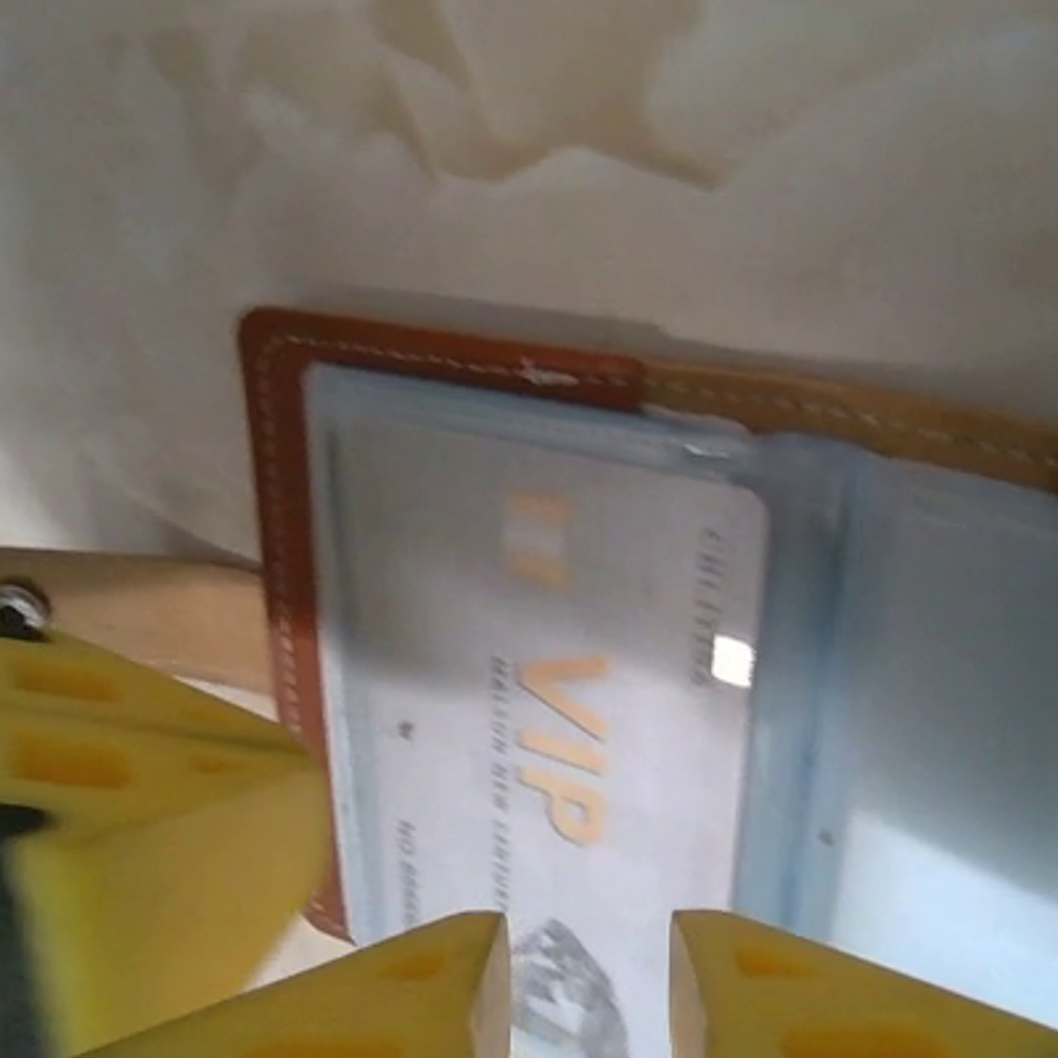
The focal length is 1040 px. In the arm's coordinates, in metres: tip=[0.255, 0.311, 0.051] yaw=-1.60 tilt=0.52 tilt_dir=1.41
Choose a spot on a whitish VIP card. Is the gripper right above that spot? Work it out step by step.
Whitish VIP card: at (540, 609)
Where the gripper would land: (720, 791)
Error right in the picture ~ -0.024 m
Error up in the picture ~ 0.017 m
Picture right, in the arm's axes = (cos(yaw), sin(yaw)) = (cos(-1.60), sin(-1.60)) = (-0.029, -1.000)
Picture up, in the arm's axes = (-sin(yaw), cos(yaw)) = (1.000, -0.029)
Move = error right * picture right + error up * picture up = -0.024 * (-0.029, -1.000) + 0.017 * (1.000, -0.029) = (0.018, 0.024) m
New position = tip + move = (0.255, 0.311) + (0.018, 0.024) = (0.273, 0.335) m
Length of the move = sqrt(0.018**2 + 0.024**2) = 0.030 m
Lined up (within 0.02 m)? 0.030 >= 0.02, so no
